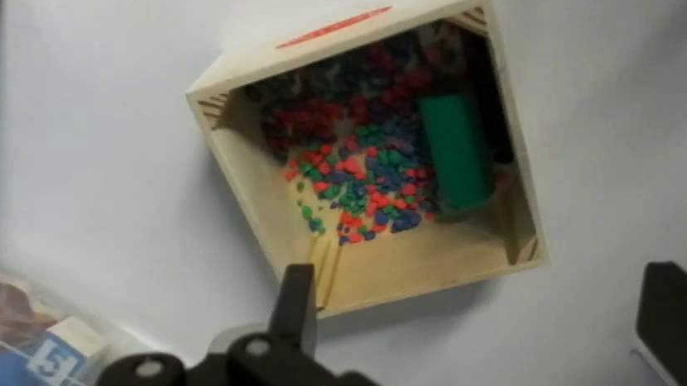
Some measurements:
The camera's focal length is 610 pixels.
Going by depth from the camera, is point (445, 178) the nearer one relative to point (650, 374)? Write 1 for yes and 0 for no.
1
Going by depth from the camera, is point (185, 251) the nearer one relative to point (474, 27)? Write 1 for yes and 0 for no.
0
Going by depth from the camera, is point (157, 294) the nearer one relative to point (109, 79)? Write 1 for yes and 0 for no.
0
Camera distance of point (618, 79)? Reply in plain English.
In camera coordinates, point (618, 79) has a depth of 29.5 cm.
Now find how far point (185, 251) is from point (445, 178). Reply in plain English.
As the crow flies, point (445, 178) to point (185, 251) is 17.1 cm.
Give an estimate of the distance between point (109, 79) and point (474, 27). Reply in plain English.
The distance of point (109, 79) from point (474, 27) is about 19.7 cm.
